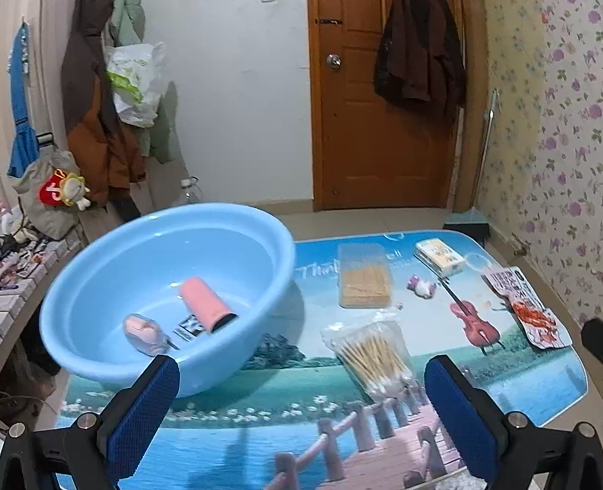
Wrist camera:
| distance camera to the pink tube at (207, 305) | 11.2 inches. |
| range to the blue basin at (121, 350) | 10.4 inches. |
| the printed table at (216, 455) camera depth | 7.0 inches. |
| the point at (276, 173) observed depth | 65.1 inches. |
